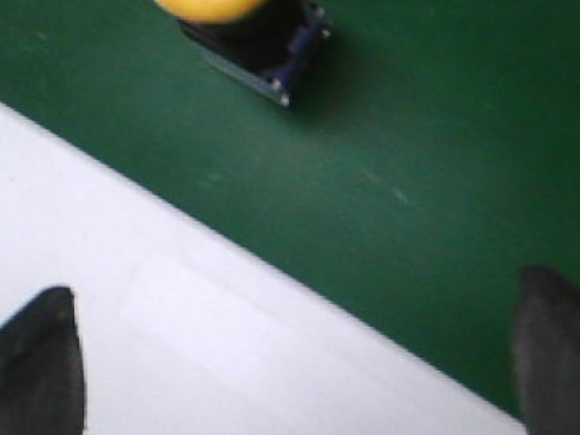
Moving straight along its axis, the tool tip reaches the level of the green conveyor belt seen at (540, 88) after 13 cm.
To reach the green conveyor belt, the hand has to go right.
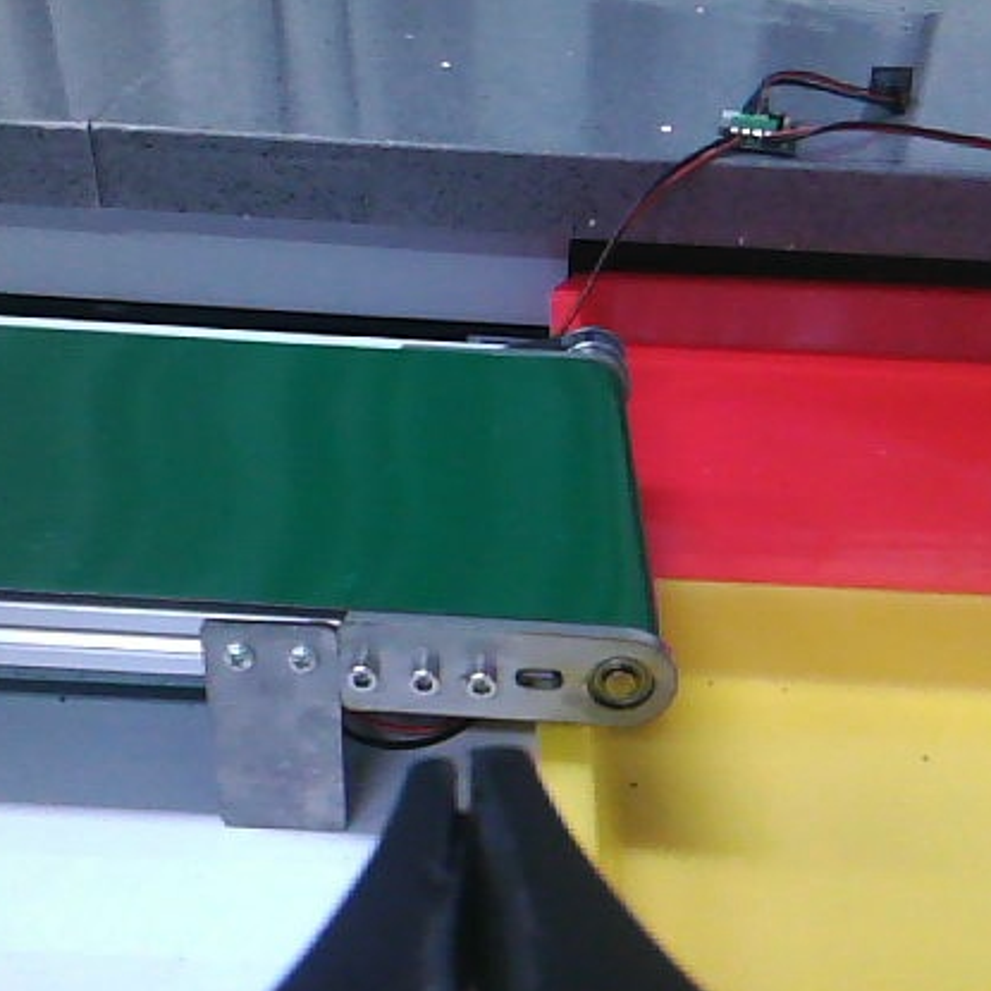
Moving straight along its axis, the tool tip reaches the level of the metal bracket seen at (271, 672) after 16 cm.
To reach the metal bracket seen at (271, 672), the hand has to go left.
